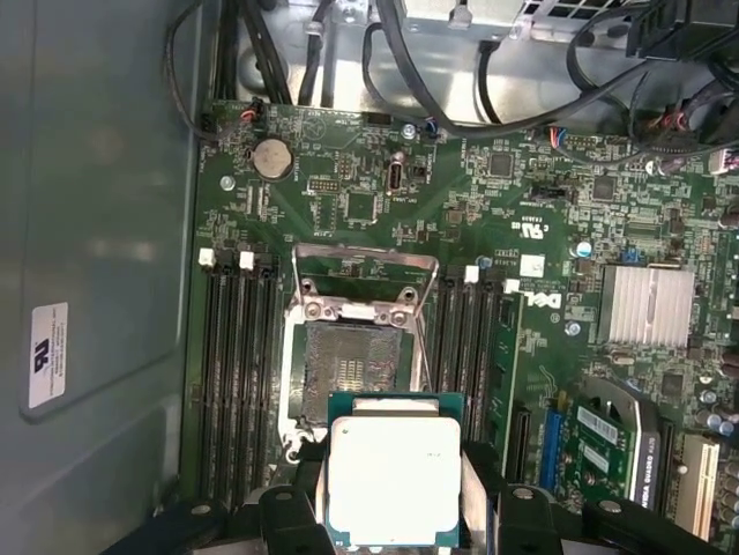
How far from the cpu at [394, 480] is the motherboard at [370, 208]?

14.5 cm

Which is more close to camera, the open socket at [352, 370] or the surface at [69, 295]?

the surface at [69, 295]

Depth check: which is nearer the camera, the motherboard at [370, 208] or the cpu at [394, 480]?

the cpu

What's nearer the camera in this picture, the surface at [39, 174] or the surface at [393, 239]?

the surface at [39, 174]

